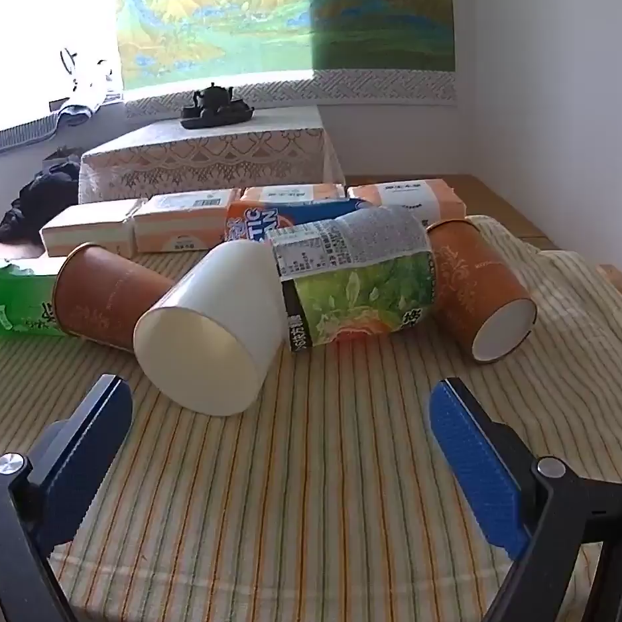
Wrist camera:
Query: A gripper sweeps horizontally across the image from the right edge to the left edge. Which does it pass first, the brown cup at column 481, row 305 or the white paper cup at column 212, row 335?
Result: the brown cup
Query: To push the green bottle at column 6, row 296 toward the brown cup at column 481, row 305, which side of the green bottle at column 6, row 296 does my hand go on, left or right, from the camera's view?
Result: left
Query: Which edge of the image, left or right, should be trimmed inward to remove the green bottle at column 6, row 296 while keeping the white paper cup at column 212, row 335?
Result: left
